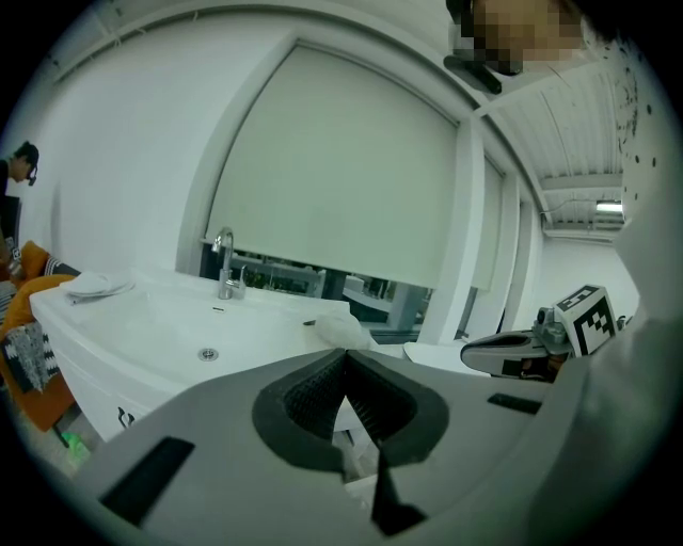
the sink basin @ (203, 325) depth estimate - 0.405 m.
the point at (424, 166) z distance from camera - 1.014 m.
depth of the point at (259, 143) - 0.658 m.
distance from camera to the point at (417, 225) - 1.066 m.
